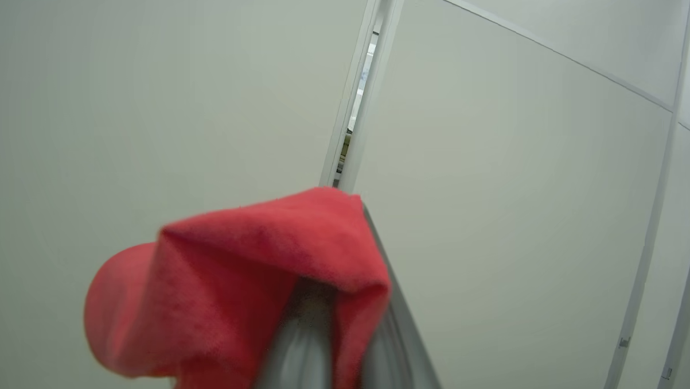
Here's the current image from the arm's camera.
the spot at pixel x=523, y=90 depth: 73.4 centimetres
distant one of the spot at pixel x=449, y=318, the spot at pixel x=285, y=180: The spot at pixel x=449, y=318
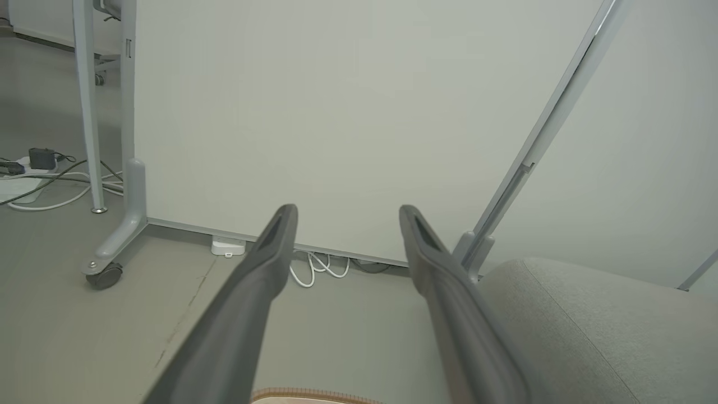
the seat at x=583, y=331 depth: 44.0 centimetres
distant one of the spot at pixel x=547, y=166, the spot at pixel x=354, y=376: The spot at pixel x=547, y=166
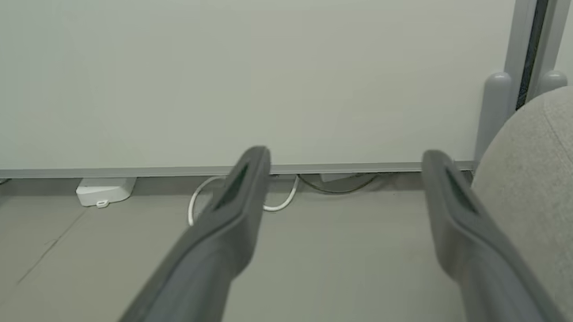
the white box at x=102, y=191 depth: 81.2 centimetres
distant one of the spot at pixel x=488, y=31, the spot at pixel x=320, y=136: The spot at pixel x=320, y=136
